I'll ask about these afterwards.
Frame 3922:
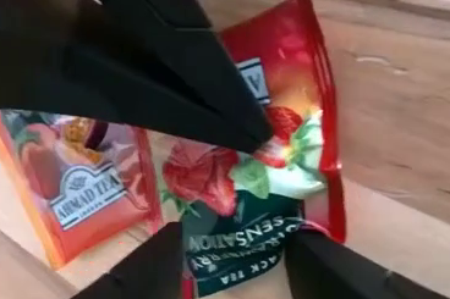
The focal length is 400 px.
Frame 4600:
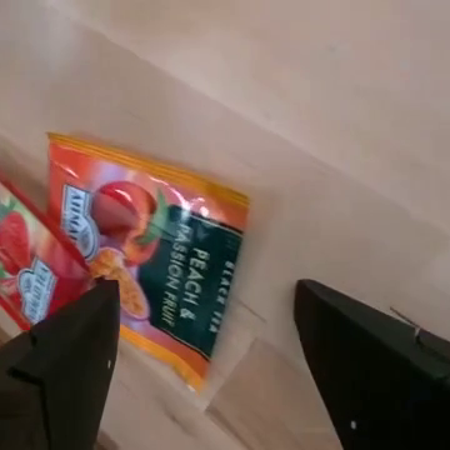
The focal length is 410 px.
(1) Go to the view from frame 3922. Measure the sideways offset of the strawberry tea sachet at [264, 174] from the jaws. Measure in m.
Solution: 0.005 m right.
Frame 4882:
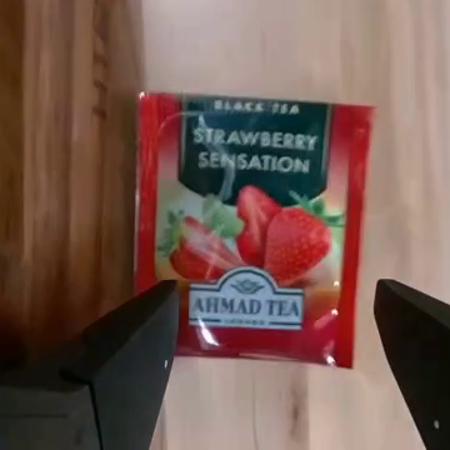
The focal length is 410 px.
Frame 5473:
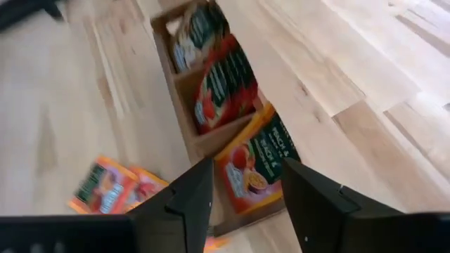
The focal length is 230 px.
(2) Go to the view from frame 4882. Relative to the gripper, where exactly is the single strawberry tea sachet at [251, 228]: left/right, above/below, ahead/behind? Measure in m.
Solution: 0.009 m left, 0.017 m up, 0.005 m forward.
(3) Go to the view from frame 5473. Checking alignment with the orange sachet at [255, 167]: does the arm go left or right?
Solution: Right.
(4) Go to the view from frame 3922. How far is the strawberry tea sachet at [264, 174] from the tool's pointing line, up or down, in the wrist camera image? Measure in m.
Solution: 0.019 m up.
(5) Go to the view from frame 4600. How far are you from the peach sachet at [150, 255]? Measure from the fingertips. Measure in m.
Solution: 0.024 m.
